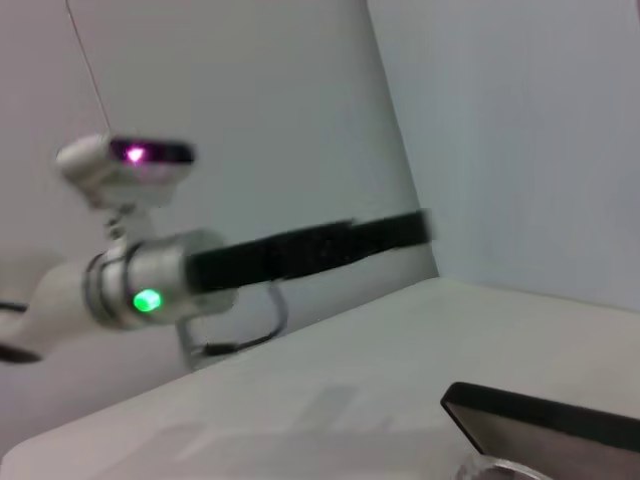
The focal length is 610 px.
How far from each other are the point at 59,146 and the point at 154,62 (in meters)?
0.147

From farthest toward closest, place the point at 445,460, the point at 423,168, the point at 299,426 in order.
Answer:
the point at 423,168, the point at 299,426, the point at 445,460

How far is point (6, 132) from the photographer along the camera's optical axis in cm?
68.7

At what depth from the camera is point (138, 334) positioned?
75.1cm

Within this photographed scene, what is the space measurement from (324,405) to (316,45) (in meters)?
0.473

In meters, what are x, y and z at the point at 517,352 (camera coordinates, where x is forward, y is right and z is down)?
(0.569, 0.185, 0.106)

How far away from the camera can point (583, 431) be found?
0.277 m

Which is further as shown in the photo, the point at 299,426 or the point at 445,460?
the point at 299,426

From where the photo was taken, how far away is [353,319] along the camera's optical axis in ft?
2.629

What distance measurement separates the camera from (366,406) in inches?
21.35

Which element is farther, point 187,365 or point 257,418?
point 187,365

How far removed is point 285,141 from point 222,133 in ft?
0.275

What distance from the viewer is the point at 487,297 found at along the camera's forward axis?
2.428 ft

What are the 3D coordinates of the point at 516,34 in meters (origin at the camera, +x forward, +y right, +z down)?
(0.595, 0.191, -0.200)

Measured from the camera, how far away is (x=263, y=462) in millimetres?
491

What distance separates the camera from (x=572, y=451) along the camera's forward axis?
293mm

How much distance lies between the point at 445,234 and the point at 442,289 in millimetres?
75
